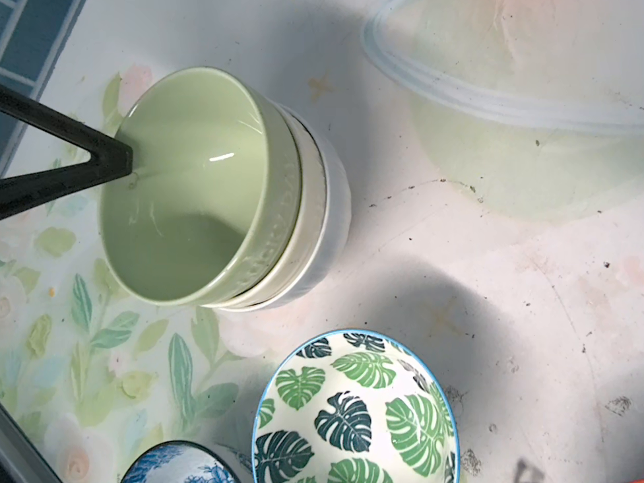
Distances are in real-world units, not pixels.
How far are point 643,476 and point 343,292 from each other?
0.208m

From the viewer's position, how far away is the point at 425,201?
289mm

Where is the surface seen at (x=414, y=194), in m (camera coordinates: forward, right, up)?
(0.294, 0.065, 0.029)

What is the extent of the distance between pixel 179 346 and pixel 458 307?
227 mm

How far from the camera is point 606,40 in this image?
0.784 ft

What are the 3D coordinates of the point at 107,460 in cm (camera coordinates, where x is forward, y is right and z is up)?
(41.0, -16.2, -16.4)

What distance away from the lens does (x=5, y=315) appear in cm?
50.2

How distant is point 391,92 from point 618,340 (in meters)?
0.212

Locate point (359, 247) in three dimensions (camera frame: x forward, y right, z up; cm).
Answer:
(31.2, 3.0, -0.4)

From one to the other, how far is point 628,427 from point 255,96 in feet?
0.836

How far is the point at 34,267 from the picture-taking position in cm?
49.0

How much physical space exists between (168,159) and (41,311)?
0.271 metres

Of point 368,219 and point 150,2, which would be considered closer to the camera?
point 368,219

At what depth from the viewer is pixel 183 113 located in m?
0.272

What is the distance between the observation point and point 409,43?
1.019 ft

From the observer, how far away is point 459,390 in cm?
26.2

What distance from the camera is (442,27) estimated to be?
29.8cm

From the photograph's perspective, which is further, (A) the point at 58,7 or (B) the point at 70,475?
(A) the point at 58,7

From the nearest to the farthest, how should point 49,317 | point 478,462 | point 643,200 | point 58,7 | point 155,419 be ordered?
point 643,200
point 478,462
point 155,419
point 49,317
point 58,7

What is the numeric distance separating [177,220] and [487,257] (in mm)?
185

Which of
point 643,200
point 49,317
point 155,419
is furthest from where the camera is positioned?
point 49,317

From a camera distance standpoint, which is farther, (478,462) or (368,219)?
(368,219)

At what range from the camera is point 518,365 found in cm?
24.5
